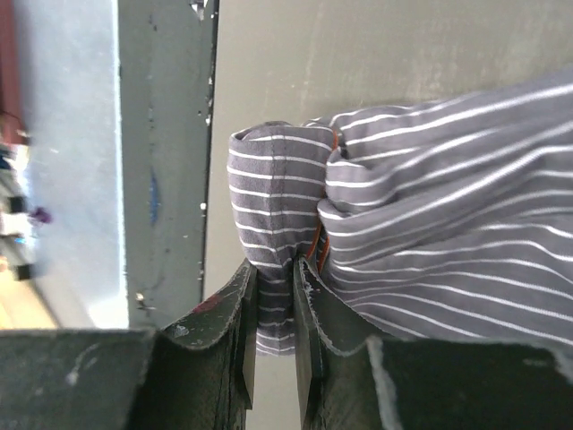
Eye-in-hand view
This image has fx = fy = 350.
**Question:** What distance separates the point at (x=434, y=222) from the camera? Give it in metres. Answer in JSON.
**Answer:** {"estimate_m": 0.110}

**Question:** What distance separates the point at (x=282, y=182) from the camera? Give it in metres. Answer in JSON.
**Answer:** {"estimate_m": 0.124}

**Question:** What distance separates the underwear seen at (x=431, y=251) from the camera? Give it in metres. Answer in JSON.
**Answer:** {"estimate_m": 0.116}

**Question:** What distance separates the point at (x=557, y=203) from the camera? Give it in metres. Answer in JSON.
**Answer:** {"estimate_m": 0.096}

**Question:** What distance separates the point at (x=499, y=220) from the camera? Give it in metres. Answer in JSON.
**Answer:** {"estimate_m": 0.105}

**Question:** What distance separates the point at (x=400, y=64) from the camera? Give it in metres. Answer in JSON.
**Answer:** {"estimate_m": 0.126}

